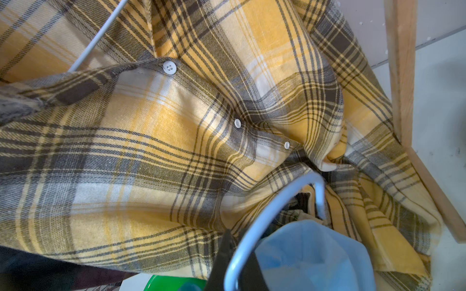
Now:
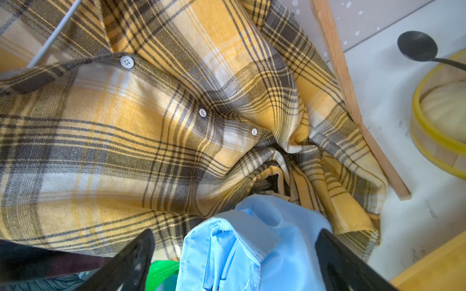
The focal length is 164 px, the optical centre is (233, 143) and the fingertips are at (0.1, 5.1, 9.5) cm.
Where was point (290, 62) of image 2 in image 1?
[336, 74]
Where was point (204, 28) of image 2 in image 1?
[253, 33]
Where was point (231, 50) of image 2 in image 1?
[278, 59]
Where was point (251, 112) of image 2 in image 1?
[284, 123]
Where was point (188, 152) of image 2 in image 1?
[218, 163]
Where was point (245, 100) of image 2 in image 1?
[282, 112]
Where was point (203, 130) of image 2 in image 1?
[238, 143]
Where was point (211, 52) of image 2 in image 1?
[255, 60]
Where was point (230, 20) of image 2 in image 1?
[283, 26]
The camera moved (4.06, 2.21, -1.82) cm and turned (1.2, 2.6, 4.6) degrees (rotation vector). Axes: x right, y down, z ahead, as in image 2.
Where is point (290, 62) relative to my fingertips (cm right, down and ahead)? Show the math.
In image 1: (336, 74)
Lens distortion: small
With the camera's turn undone = (336, 74) rotated by (-1.2, -2.6, -4.6) degrees = (320, 72)
Disparity in x = 320 - 290 = 30 px
Pixels from centre = 320 - 233 = 87 px
Depth = (focal length * move right - pixels from centre * move ahead) / disparity = (164 * 4.06 - 87 * (-1.82)) / 30 = (665.84 - (-158.34)) / 30 = 824.18 / 30 = 27.5 cm
Right of the camera ≈ 9.7 cm
Down from the camera ≈ -12.7 cm
Offset = (right, down, depth) - fingertips = (9.7, -12.7, 27.5) - (0.1, 5.1, 9.5) = (9.6, -17.8, 18.0) cm
Between the fingers? no
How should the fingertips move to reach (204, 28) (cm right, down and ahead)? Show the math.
In image 1: (253, 33)
Lens distortion: small
With the camera's turn undone = (253, 33) rotated by (-1.2, -2.6, -4.6) degrees = (237, 37)
Disparity in x = 237 - 204 = 33 px
Pixels from centre = 237 - 233 = 4 px
Depth = (focal length * move right - pixels from centre * move ahead) / disparity = (164 * 4.06 - 4 * (-1.82)) / 33 = (665.84 - (-7.28)) / 33 = 673.12 / 33 = 20.4 cm
Right of the camera ≈ -3.6 cm
Down from the camera ≈ -13.5 cm
Offset = (right, down, depth) - fingertips = (-3.6, -13.5, 20.4) - (0.1, 5.1, 9.5) = (-3.7, -18.6, 10.9) cm
Between the fingers? no
